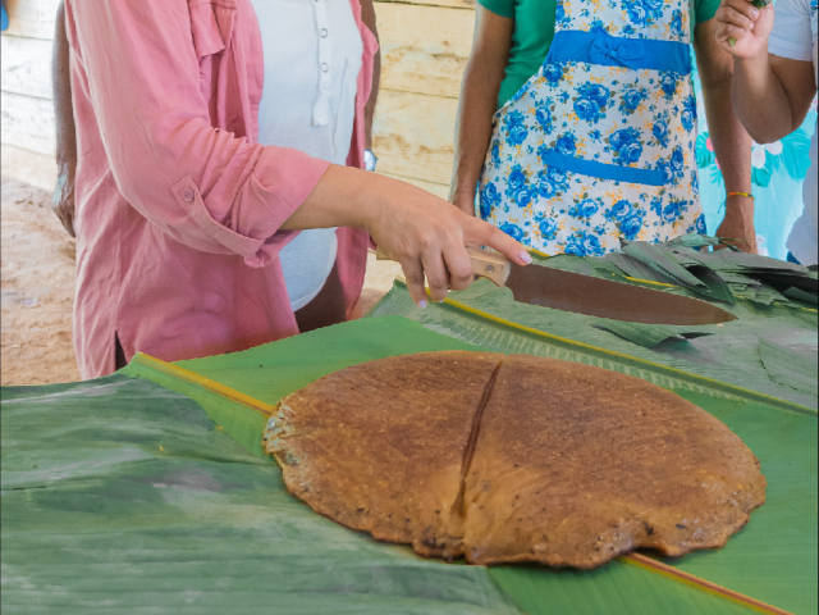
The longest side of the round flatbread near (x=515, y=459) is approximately forty centimetres.
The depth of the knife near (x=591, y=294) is eighty-nine centimetres.
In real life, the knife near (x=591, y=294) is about thirty-three centimetres long.
